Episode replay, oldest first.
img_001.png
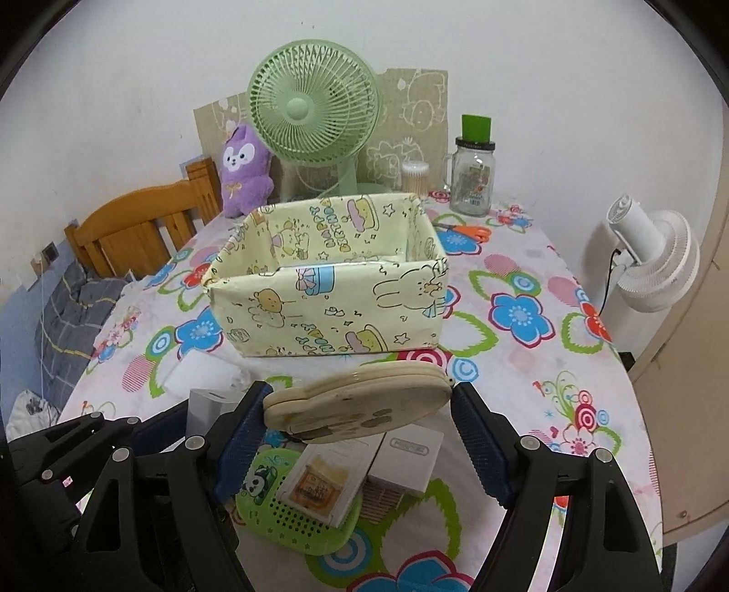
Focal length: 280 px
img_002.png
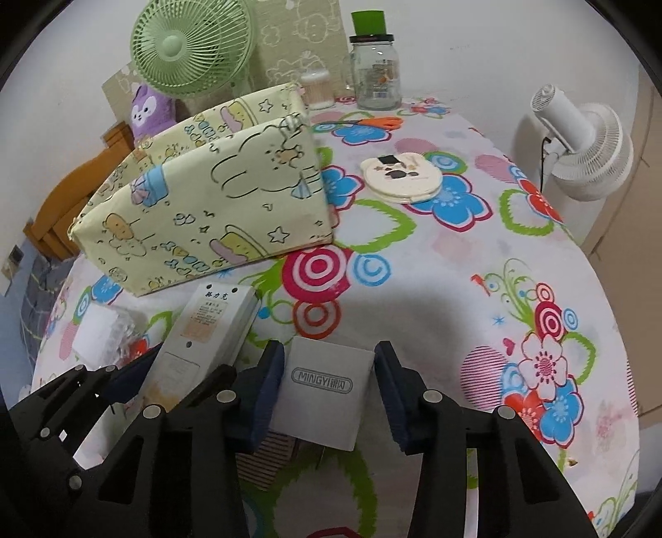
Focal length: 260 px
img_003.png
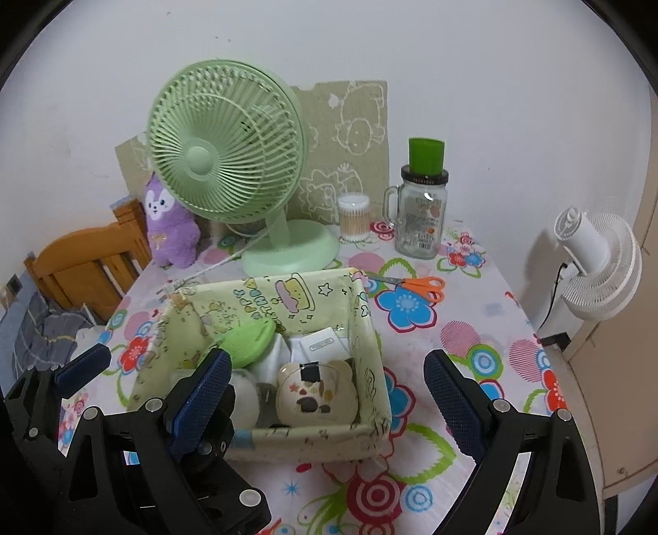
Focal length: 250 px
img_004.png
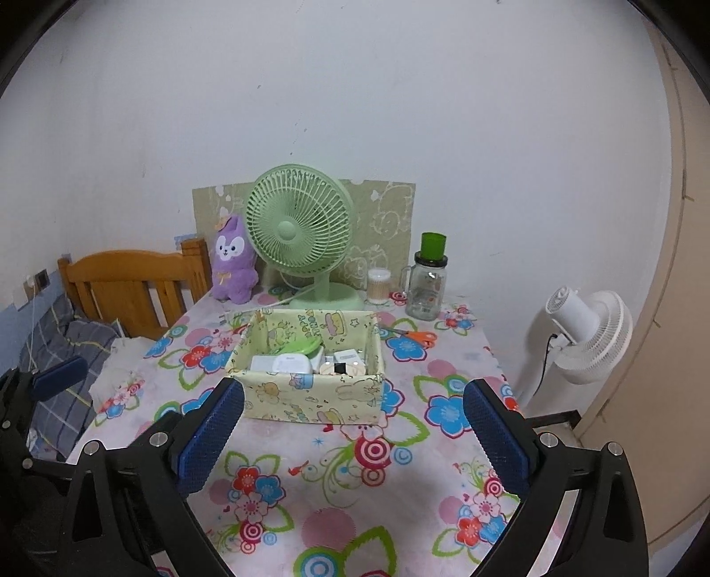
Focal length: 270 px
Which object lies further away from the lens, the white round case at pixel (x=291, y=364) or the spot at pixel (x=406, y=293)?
spot at pixel (x=406, y=293)
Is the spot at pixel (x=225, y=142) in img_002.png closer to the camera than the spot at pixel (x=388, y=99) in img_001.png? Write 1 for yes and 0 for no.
1
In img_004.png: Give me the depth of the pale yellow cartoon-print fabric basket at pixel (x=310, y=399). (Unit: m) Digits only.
0.322
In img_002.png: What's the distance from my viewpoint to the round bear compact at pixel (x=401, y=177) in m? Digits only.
0.210
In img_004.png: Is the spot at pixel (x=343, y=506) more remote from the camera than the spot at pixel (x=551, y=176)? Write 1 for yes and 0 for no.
0
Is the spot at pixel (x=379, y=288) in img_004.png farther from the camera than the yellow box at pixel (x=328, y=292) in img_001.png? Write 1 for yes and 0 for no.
1
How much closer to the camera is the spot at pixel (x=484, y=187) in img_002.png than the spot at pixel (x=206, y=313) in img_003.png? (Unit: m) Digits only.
0.059
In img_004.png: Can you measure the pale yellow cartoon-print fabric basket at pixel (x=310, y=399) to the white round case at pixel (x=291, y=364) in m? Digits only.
0.051
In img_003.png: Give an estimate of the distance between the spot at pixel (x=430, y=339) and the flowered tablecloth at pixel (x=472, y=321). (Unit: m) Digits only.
0.070
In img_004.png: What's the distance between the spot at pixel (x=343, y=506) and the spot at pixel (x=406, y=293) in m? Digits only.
0.554
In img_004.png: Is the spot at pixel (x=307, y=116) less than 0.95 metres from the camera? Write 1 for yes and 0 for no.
1
